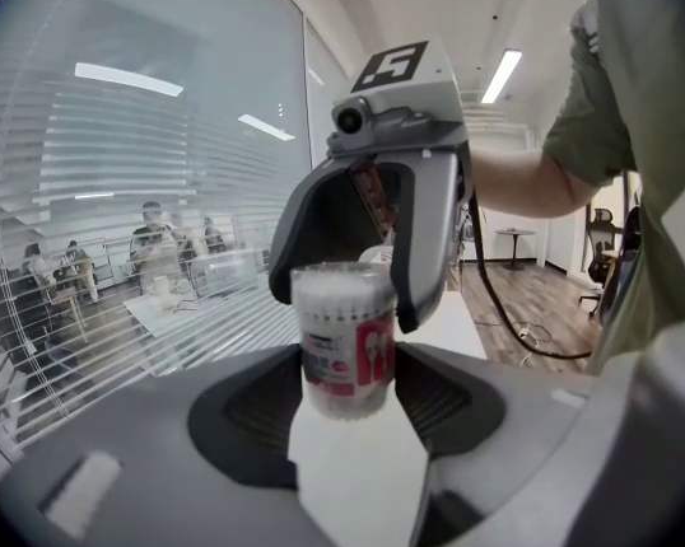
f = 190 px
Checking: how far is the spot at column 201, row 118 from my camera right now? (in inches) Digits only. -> 11.7
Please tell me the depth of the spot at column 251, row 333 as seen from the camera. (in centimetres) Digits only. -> 49.5
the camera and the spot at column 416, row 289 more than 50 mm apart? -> yes
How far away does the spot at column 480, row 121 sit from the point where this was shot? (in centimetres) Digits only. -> 230.1
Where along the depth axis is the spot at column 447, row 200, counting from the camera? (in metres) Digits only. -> 0.071
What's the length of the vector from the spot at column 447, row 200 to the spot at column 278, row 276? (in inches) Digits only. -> 3.6
